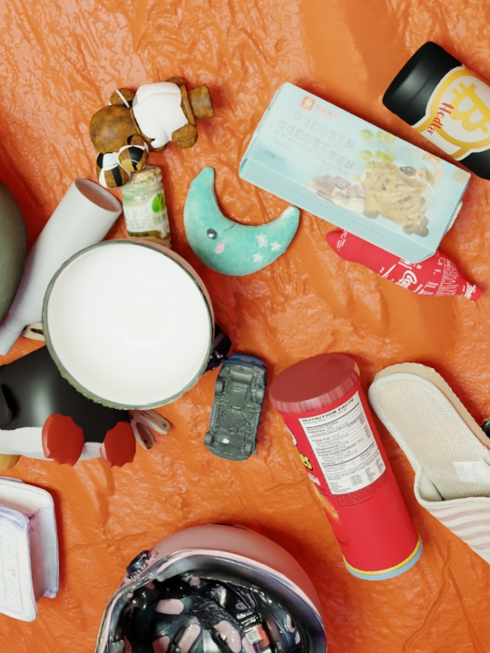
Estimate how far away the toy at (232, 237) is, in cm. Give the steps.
Edge pixels: (186, 198), (289, 246)
Actual span across the view ≈ 10.3 cm
Span in the image = √((289 - 186)² + (246 - 198)²) = 114 px
Focal length ≈ 830 px
Depth = focal length × actual span / span in the image = 830 × 10.3 / 114 = 75.0 cm
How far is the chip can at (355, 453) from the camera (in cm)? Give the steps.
Edge pixels: (307, 358), (386, 579)
Actual span across the view ≈ 22.8 cm
Span in the image = √((386 - 307)² + (579 - 358)²) = 235 px
Depth = focal length × actual span / span in the image = 830 × 22.8 / 235 = 80.5 cm
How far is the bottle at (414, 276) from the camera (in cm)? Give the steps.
Edge pixels: (336, 253), (479, 287)
Actual span across the view ≈ 12.9 cm
Span in the image = √((479 - 336)² + (287 - 253)²) = 147 px
Depth = focal length × actual span / span in the image = 830 × 12.9 / 147 = 72.8 cm
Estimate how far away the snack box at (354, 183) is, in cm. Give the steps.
Edge pixels: (257, 126), (452, 224)
Actual span across the view ≈ 18.0 cm
Span in the image = √((452 - 257)² + (224 - 126)²) = 218 px
Depth = focal length × actual span / span in the image = 830 × 18.0 / 218 = 68.5 cm
